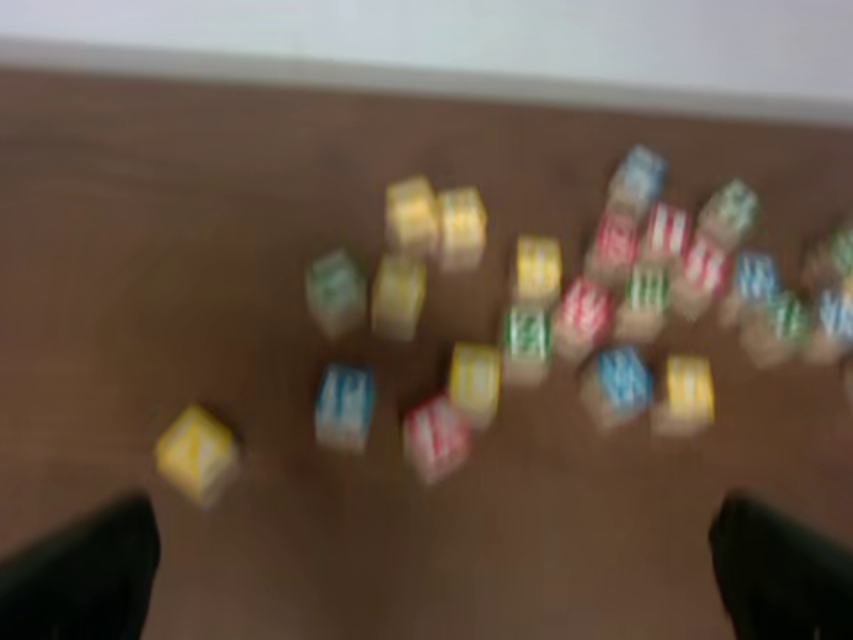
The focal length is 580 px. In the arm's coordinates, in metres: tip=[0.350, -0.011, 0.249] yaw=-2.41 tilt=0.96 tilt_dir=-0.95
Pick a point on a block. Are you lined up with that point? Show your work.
Block: at (196, 450)
Spot straight below the gripper: (358, 600)
Gap right in the picture ≈ -0.094 m
Gap up in the picture ≈ 0.072 m
Picture right, in the arm's axes = (cos(yaw), sin(yaw)) = (cos(-2.41), sin(-2.41)) = (-0.744, -0.668)
Picture up, in the arm's axes = (-sin(yaw), cos(yaw)) = (0.668, -0.744)
Move = gap right × picture right + gap up × picture up = -0.094 × (-0.744, -0.668) + 0.072 × (0.668, -0.744) = (0.118, 0.009) m
Goal = tip + move = (0.350, -0.011) + (0.118, 0.009) = (0.468, -0.002) m
Distance to move = √(0.118² + 0.009²) = 0.118 m
Lined up (within 0.02 m)? 0.118 ≥ 0.02, so no
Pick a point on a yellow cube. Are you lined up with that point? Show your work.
Yellow cube: at (413, 207)
Spot straight below the gripper: (358, 600)
Gap right in the picture ≈ 0.021 m
Gap up in the picture ≈ 0.250 m
Picture right, in the arm's axes = (cos(yaw), sin(yaw)) = (cos(-2.41), sin(-2.41)) = (-0.744, -0.668)
Picture up, in the arm's axes = (-sin(yaw), cos(yaw)) = (0.668, -0.744)
Move = gap right × picture right + gap up × picture up = 0.021 × (-0.744, -0.668) + 0.250 × (0.668, -0.744) = (0.151, -0.200) m
Goal = tip + move = (0.350, -0.011) + (0.151, -0.200) = (0.501, -0.211) m
Distance to move = √(0.151² + (-0.200)²) = 0.251 m
Lined up (within 0.02 m)? 0.251 ≥ 0.02, so no
